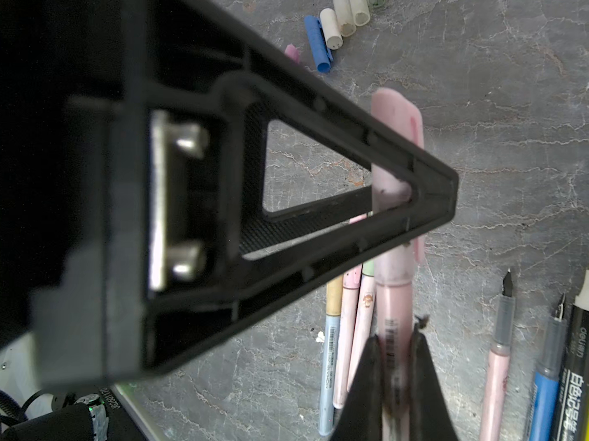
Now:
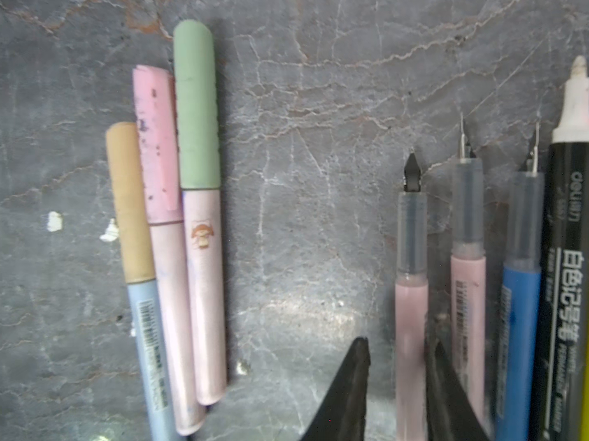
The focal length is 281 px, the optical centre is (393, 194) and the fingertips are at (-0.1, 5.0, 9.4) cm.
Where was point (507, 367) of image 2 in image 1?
[529, 435]
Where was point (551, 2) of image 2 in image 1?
[585, 216]
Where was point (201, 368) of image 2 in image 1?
[352, 372]
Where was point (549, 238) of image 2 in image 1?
[565, 362]
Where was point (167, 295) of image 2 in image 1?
[344, 327]
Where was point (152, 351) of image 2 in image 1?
[330, 354]
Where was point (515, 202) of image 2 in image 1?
[547, 333]
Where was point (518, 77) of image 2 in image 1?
[559, 255]
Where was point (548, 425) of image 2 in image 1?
out of view
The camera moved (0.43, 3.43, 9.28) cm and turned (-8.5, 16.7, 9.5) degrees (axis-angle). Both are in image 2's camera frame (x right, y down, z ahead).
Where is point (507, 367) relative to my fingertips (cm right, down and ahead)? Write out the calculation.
Match in image 1: (529, 435)
Lens distortion: small
Corrected for the turn = (529, 435) rotated by (8.5, -16.7, -9.5) degrees = (457, 338)
Parallax in x = 457 - 507 = -50 px
Pixels from centre = 457 - 393 = 64 px
Depth = (focal length * move right - pixels from centre * move ahead) / parallax = (281 * 0.43 - 64 * 9.28) / (-50) = (120.83 - 593.92) / (-50) = -473.09 / (-50) = 9.5 cm
Right of the camera ~ 3.8 cm
Down from the camera ~ 5.5 cm
From the fingertips = (right, down, depth) - fingertips = (3.8, 5.5, 9.5) - (-0.1, 5.0, 9.4) = (3.9, 0.5, 0.1) cm
Would the fingertips close on that exact spot? maybe
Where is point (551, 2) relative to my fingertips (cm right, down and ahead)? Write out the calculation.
Match in image 1: (585, 216)
Lens distortion: small, but non-square pixels can throw off triangulation
Depth by eye ~ 9.8 cm
Right of the camera ~ 5.5 cm
Down from the camera ~ -6.3 cm
From the fingertips = (right, down, depth) - fingertips = (5.5, -6.3, 9.8) - (-0.1, 5.0, 9.4) = (5.6, -11.3, 0.4) cm
Would the fingertips close on that exact spot? no
